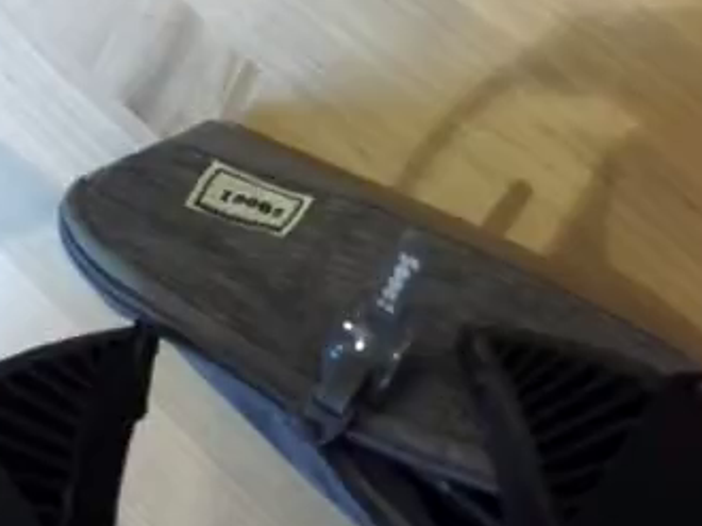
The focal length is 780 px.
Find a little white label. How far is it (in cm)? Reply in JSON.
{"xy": [232, 194], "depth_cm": 25.1}
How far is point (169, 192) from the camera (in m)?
0.25
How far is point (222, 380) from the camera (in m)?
0.22
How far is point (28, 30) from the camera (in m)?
0.32
